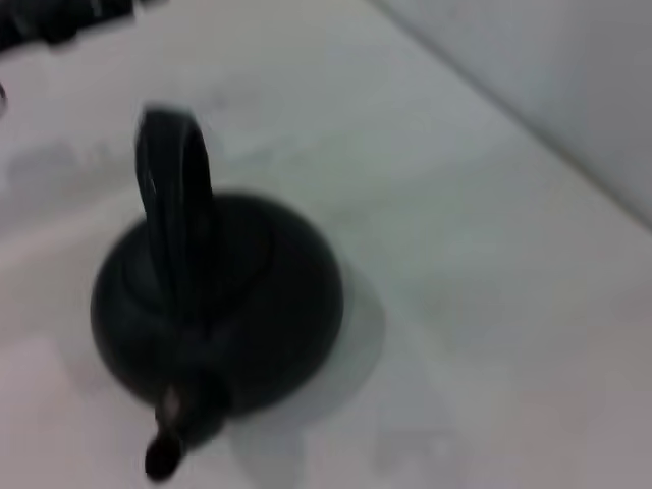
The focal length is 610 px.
- What's the range from the camera to the teapot @ (219, 306)? (in metres) Roughly is fine.
- About 0.28 m
- distance from camera to the spot at (393, 188)? (in metres) Roughly is fine.
- About 0.42 m
- Distance of the spot at (44, 97) from the lens? (in metres) Roughly is fine.
- About 0.56 m
- Report the depth value at the spot at (23, 118). (in metres) Roughly is fine.
- About 0.54 m
- Please tell me the depth of the spot at (31, 337) as seen from the camera. (in metres) Roughly is fine.
- About 0.38 m
- Which of the two, the spot at (106, 460) or the spot at (470, 105), is further from the camera?
- The spot at (470, 105)
- Is the spot at (426, 40) more than 1 m from where the picture was taken? Write 1 for yes and 0 for no.
- 0
